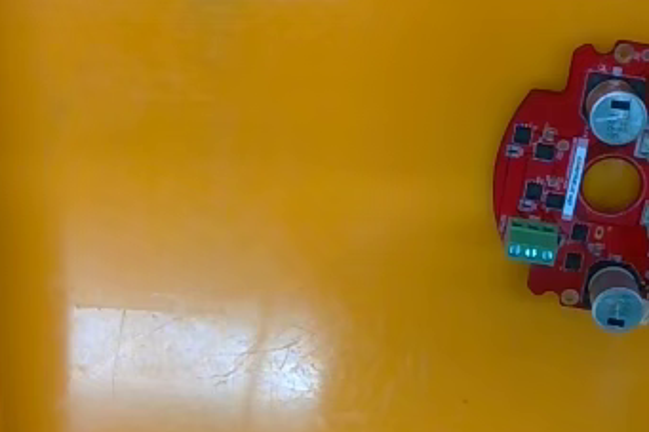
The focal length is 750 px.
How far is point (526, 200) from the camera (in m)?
0.24
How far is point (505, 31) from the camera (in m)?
0.22
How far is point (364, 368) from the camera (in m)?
0.27
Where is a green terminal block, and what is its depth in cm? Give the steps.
Pixel: (520, 238)
Edges: (507, 238), (556, 245)
Apparent size = √((556 - 507)² + (245 - 238)²) = 49 px
True size ≈ 1.6 cm
Depth = focal length × true size / apparent size = 750 × 1.6 / 49 = 24.5 cm
